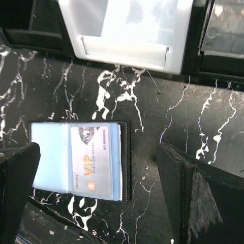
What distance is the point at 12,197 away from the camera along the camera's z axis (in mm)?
99

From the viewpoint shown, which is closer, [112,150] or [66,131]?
[112,150]

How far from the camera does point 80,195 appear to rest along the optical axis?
0.26 metres

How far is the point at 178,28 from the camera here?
164 millimetres

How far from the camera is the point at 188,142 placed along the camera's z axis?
0.23m

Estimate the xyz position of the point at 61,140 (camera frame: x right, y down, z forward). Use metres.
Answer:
(-0.083, 0.025, 0.267)

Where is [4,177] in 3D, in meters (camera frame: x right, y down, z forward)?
(-0.056, 0.027, 0.091)

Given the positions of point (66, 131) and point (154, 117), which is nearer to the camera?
point (154, 117)

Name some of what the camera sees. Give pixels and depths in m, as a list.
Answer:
- VIP card (95, 162): 0.247 m

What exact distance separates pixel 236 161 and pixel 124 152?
0.12 m

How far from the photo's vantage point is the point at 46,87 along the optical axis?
286 millimetres

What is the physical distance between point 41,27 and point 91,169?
217 millimetres

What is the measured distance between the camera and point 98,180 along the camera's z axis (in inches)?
9.71

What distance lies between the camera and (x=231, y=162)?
0.21 metres

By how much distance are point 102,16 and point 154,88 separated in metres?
0.11

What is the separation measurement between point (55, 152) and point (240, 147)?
221 millimetres

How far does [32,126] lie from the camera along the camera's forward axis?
0.28 meters

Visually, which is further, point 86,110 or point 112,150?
point 86,110
